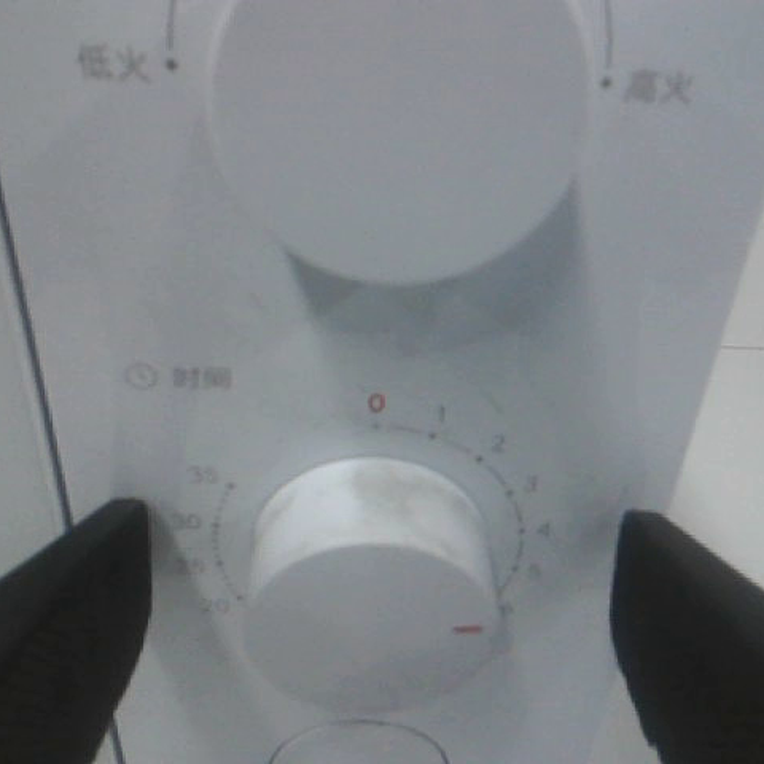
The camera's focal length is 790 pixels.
Side to side, the width of the timer knob at (366, 573) is about 3.4cm.
In the depth comparison of the power knob at (398, 128) and the timer knob at (366, 573), the closer one is the power knob.
Going straight from the power knob at (398, 128) to the timer knob at (366, 573) covers 5.8cm.
